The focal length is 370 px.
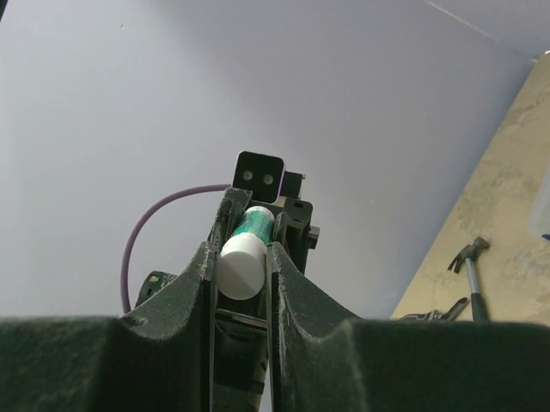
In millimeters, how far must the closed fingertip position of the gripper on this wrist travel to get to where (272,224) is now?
45

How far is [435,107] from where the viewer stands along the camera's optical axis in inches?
28.01

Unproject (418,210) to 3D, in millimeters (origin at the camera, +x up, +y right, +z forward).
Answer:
(-9, 270, 726)

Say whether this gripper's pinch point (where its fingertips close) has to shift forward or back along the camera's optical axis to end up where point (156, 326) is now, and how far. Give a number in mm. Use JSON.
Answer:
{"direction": "back", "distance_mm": 80}

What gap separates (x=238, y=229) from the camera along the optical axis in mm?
167

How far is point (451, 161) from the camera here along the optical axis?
0.720m

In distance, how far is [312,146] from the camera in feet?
2.322

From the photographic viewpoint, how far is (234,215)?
0.180 m

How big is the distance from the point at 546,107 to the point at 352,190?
312 mm

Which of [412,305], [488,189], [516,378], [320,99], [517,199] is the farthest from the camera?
[320,99]

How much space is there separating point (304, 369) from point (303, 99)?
0.677 m

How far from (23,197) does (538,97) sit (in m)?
0.923

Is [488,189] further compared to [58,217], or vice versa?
[58,217]

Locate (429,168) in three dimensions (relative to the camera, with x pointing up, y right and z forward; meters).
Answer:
(0.070, 0.287, 0.720)

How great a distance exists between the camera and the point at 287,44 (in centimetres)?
68.9

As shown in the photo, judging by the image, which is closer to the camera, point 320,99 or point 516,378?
point 516,378

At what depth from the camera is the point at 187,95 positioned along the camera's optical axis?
2.263 feet

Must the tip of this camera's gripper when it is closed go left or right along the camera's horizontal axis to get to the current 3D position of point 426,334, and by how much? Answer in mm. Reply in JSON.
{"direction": "right", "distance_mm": 27}

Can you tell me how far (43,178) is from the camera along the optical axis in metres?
0.694

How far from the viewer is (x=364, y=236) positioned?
726 millimetres

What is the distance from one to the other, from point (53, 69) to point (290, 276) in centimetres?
76.7

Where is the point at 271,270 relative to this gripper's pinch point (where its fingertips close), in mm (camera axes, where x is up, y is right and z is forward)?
(7, 12, -26)

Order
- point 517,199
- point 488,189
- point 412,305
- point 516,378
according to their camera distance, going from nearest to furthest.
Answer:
point 516,378, point 517,199, point 488,189, point 412,305

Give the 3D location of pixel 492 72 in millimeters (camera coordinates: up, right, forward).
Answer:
(244, 397, 711)

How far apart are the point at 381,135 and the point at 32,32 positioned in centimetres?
68.8

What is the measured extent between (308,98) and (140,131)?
32.1cm

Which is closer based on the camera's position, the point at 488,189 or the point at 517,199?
the point at 517,199
